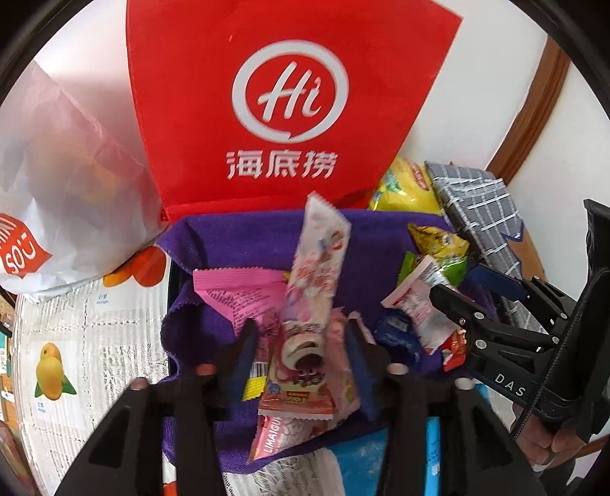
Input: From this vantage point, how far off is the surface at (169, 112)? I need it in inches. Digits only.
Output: 4.6
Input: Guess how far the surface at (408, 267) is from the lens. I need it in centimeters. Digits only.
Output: 24.2
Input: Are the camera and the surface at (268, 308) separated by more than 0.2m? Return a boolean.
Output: false
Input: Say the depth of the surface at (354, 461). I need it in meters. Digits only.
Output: 0.104
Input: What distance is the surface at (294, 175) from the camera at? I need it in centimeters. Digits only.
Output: 19.9
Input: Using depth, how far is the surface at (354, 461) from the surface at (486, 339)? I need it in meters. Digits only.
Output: 0.107
